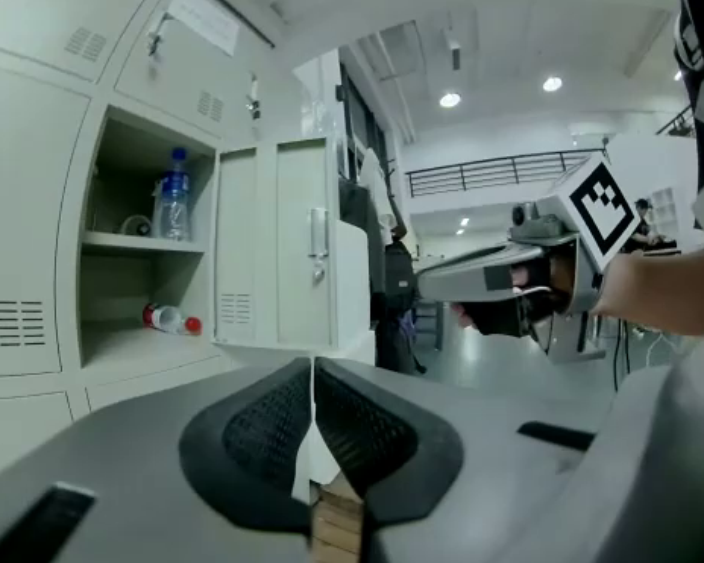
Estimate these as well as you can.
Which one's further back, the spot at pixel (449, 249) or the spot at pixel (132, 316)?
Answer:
The spot at pixel (449, 249), I'd say.
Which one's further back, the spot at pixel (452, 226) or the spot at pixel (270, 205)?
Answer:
The spot at pixel (452, 226), I'd say.
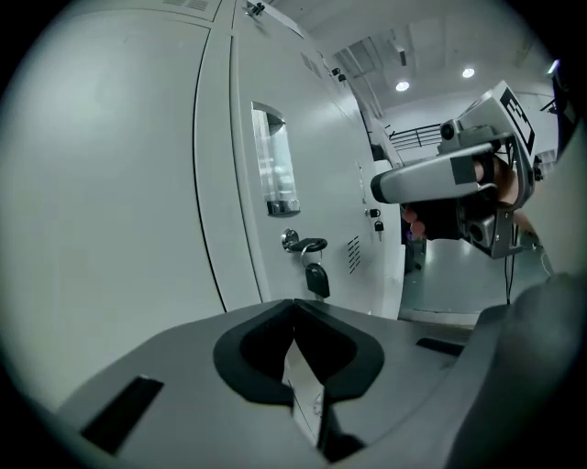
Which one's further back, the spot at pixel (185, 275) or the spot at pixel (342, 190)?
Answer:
The spot at pixel (342, 190), I'd say.
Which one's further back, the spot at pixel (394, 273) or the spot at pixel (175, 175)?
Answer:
The spot at pixel (394, 273), I'd say.
